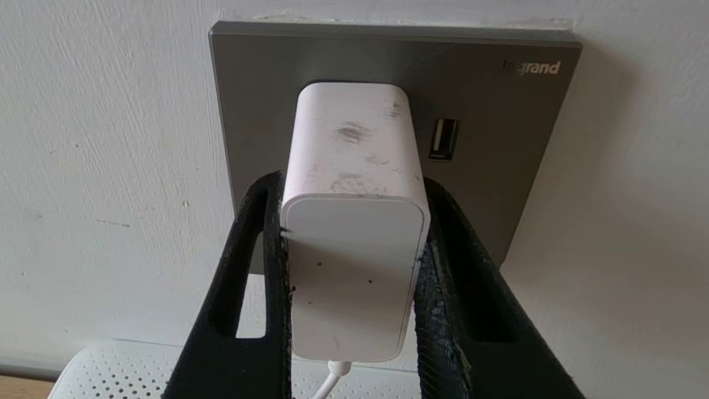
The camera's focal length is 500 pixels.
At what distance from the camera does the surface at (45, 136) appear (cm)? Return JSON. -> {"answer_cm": 15.8}
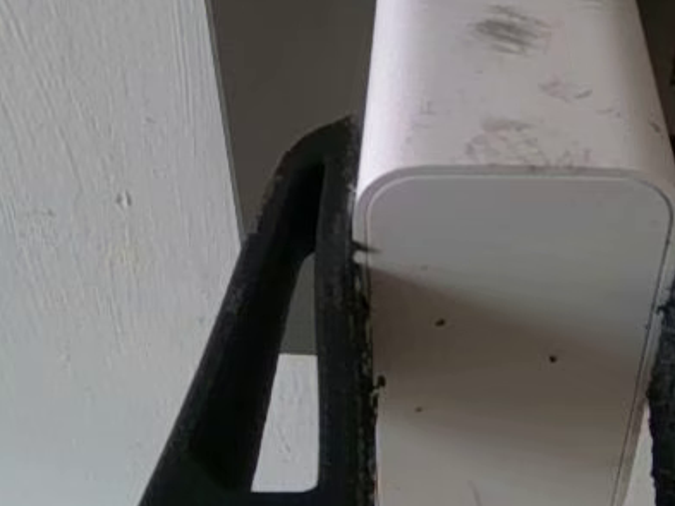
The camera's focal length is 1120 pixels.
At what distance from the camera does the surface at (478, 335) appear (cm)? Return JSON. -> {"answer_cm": 10.9}
